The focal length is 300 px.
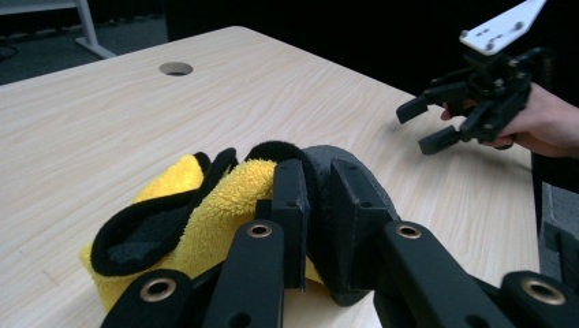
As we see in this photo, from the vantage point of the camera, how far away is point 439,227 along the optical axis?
30.3 centimetres

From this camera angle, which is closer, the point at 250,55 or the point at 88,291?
the point at 88,291

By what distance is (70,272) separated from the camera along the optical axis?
8.29 inches

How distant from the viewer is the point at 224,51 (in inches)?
21.29

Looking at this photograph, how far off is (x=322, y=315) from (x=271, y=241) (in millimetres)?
181

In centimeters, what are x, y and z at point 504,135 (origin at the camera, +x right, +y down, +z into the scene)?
(26.4, -3.5, 36.1)

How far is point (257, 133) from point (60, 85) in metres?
0.26

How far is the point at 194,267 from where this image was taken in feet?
0.39

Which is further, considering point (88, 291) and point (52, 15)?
point (52, 15)

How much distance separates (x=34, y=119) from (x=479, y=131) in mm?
482

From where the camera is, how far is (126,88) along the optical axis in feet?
1.31

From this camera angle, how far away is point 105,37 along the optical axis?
2.04 m

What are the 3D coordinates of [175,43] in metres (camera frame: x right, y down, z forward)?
(-0.206, -0.219, 0.533)

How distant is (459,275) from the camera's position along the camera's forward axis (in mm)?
56

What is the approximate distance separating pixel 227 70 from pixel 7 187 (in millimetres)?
321

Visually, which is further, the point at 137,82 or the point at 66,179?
the point at 137,82

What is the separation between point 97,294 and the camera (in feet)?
0.67
